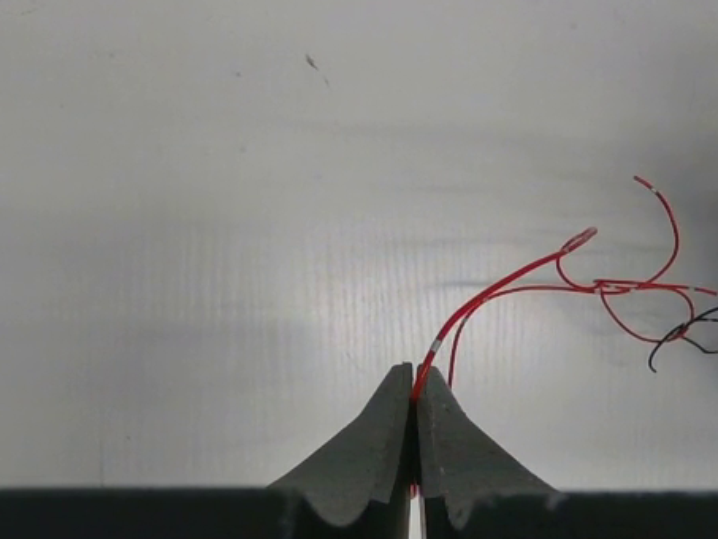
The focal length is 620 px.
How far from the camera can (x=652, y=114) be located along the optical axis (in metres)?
0.32

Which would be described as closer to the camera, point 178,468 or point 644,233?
point 178,468

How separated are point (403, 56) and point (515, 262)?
0.371 feet

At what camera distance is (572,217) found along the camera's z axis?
12.21 inches

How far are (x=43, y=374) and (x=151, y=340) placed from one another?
0.149ft

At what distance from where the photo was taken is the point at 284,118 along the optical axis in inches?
11.36

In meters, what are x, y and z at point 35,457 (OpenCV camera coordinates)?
(-0.139, 0.081, 0.269)

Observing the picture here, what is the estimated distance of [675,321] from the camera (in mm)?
317

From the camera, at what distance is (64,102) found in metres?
0.27

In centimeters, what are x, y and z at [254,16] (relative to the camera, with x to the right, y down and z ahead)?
(-4.8, -11.3, 28.9)

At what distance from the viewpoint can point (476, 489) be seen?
7.3 centimetres

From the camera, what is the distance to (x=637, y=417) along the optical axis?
1.024ft

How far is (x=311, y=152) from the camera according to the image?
29.0 cm

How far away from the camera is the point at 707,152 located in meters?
0.32

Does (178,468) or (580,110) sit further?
(580,110)

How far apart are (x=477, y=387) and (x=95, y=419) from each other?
0.571 ft

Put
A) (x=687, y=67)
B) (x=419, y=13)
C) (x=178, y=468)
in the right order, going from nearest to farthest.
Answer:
(x=178, y=468)
(x=419, y=13)
(x=687, y=67)

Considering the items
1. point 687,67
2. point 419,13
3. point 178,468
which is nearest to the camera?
point 178,468

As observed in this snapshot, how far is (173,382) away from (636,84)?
10.81 inches

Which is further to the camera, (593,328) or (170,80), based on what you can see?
(593,328)

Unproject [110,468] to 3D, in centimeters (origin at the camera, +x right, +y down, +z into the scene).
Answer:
(-11.0, 8.8, 27.3)

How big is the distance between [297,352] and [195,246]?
65 mm
